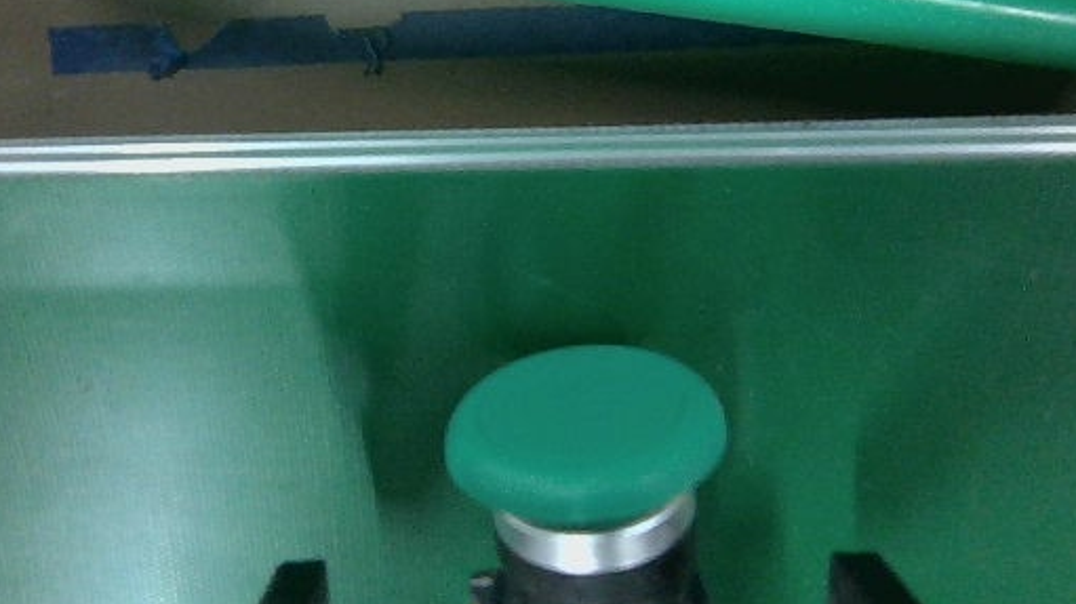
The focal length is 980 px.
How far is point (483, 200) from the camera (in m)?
0.15
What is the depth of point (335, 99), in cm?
21.1
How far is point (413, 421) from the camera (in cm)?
15.7
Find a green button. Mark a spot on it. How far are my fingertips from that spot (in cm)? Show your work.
Where the fingertips would meet: at (573, 592), depth ≈ 16.0 cm
Green button: at (588, 434), depth ≈ 13.7 cm
Ahead = object depth - fingertip depth = 13.7 - 16.0 = -2.3 cm
Right of the fingertips ≈ 0.0 cm
Down from the fingertips ≈ -3.0 cm
Total distance = √(ahead² + right² + down²) = √((-2.3)² + 0.0² + (-3.0)²) = 3.8 cm
